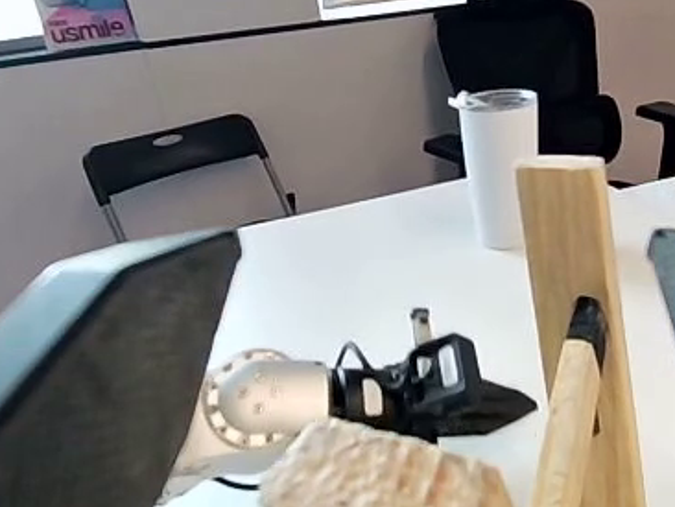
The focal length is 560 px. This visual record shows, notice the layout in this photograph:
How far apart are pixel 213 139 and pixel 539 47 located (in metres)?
0.93

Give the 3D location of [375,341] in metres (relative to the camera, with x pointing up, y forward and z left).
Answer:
(-0.080, 0.513, -0.035)

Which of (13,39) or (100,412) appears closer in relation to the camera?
(100,412)

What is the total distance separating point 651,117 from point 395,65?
27.90 inches

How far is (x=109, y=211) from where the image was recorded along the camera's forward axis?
1.41m

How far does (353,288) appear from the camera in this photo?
608 millimetres

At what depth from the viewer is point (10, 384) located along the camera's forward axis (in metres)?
0.06

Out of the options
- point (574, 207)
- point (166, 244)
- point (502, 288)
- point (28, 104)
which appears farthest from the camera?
point (28, 104)

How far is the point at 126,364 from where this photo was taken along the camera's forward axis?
0.07 meters

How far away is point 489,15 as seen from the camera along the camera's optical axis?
4.841 ft

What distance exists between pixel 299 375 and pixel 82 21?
1.40 meters

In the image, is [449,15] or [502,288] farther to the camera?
[449,15]

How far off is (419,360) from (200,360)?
0.26 meters

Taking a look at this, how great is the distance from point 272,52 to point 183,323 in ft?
4.99

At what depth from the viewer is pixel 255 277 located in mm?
678

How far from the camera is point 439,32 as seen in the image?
57.41 inches

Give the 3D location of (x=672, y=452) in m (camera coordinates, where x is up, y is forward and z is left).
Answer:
(-0.130, 0.341, -0.217)

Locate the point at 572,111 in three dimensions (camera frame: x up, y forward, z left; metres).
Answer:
(0.404, 1.488, -0.664)

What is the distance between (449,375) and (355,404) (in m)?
0.06

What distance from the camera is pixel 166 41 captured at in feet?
4.82

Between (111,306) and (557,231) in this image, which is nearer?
(111,306)

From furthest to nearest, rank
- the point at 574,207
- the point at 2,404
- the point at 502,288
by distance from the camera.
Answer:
the point at 502,288 > the point at 574,207 > the point at 2,404

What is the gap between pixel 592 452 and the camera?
222 mm
